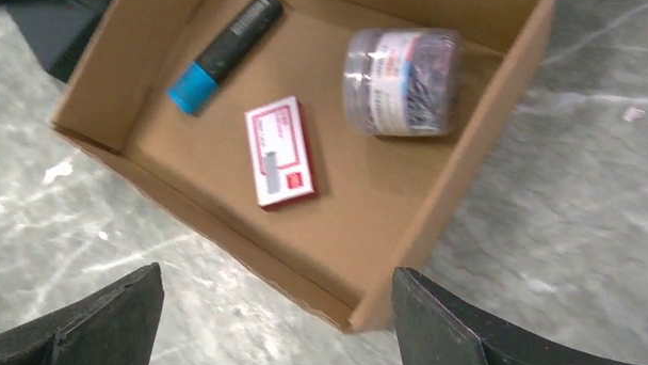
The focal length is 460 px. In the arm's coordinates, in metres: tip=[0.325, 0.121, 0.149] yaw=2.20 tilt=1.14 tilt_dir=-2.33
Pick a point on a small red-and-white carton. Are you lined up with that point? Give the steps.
Small red-and-white carton: pixel (278, 145)
Spot straight below the gripper: (373, 303)
Gap right in the picture ≈ -0.054 m
Gap up in the picture ≈ 0.101 m
Picture right, in the arm's axes = (cos(yaw), sin(yaw)) = (cos(2.20), sin(2.20)) = (-0.589, 0.808)
Picture up, in the arm's axes = (-sin(yaw), cos(yaw)) = (-0.808, -0.589)
Move = gap right × picture right + gap up × picture up = -0.054 × (-0.589, 0.808) + 0.101 × (-0.808, -0.589) = (-0.050, -0.103) m
Target = tip + move = (0.325, 0.121) + (-0.050, -0.103) = (0.275, 0.018) m
Distance to move = √((-0.050)² + (-0.103)²) = 0.114 m
Lined up (within 0.02 m)? 0.114 ≥ 0.02, so no
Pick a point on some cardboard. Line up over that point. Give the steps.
Cardboard: pixel (325, 247)
Spot straight below the gripper: (373, 303)
Gap right in the picture ≈ -0.029 m
Gap up in the picture ≈ 0.036 m
Picture right, in the arm's axes = (cos(yaw), sin(yaw)) = (cos(2.20), sin(2.20)) = (-0.589, 0.808)
Picture up, in the arm's axes = (-sin(yaw), cos(yaw)) = (-0.808, -0.589)
Move = gap right × picture right + gap up × picture up = -0.029 × (-0.589, 0.808) + 0.036 × (-0.808, -0.589) = (-0.012, -0.045) m
Target = tip + move = (0.325, 0.121) + (-0.012, -0.045) = (0.313, 0.076) m
Distance to move = √((-0.012)² + (-0.045)²) = 0.047 m
Lined up to begin with (within 0.02 m)? 0.047 ≥ 0.02, so no
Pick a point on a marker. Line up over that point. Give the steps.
Marker: pixel (203, 78)
Spot straight below the gripper: (373, 303)
Gap right in the picture ≈ -0.115 m
Gap up in the picture ≈ 0.164 m
Picture right, in the arm's axes = (cos(yaw), sin(yaw)) = (cos(2.20), sin(2.20)) = (-0.589, 0.808)
Picture up, in the arm's axes = (-sin(yaw), cos(yaw)) = (-0.808, -0.589)
Move = gap right × picture right + gap up × picture up = -0.115 × (-0.589, 0.808) + 0.164 × (-0.808, -0.589) = (-0.065, -0.190) m
Target = tip + move = (0.325, 0.121) + (-0.065, -0.190) = (0.260, -0.069) m
Distance to move = √((-0.065)² + (-0.190)²) = 0.201 m
Lined up to begin with (within 0.02 m)? 0.201 ≥ 0.02, so no
